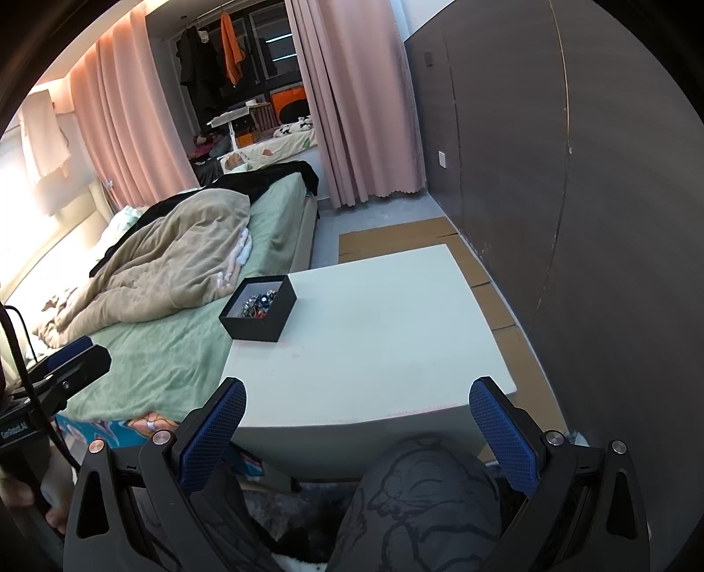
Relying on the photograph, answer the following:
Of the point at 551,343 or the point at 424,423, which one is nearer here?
the point at 424,423

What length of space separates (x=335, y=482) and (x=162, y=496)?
2.359 feet

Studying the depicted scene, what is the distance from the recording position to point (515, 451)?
6.7 cm

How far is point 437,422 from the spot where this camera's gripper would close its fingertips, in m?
0.248

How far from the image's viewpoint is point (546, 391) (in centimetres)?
66.2

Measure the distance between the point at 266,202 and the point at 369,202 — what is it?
1.039 metres

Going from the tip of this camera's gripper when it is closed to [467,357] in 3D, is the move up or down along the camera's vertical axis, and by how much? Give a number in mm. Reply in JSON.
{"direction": "down", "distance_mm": 39}

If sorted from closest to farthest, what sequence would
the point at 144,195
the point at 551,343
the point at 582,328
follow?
1. the point at 582,328
2. the point at 551,343
3. the point at 144,195

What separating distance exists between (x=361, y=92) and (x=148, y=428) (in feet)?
6.109

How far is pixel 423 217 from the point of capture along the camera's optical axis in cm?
159.6

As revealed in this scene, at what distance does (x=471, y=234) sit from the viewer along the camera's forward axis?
4.006 ft

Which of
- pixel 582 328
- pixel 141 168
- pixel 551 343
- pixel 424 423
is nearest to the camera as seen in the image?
pixel 424 423

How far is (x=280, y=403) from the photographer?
0.355m

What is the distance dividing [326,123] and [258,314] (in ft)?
4.900

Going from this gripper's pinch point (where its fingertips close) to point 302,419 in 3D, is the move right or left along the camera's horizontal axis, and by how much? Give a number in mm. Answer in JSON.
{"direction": "left", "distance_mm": 72}

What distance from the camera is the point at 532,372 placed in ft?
2.389

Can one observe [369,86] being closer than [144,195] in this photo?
Yes

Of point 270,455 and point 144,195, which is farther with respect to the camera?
point 144,195

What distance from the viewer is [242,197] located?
3.009 ft

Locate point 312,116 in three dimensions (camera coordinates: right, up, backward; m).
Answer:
(-0.273, 1.163, -1.391)

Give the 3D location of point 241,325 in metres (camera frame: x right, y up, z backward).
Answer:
(-0.196, -0.039, -0.437)

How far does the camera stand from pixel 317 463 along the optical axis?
450 mm

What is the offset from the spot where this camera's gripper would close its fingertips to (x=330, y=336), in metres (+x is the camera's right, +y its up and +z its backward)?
(-0.042, -0.018, -0.309)

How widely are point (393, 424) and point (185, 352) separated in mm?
432

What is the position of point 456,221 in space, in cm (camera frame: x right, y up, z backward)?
(56.3, 45.4, -140.2)

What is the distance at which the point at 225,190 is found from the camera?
0.875m

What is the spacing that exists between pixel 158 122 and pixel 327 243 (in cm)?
162.1
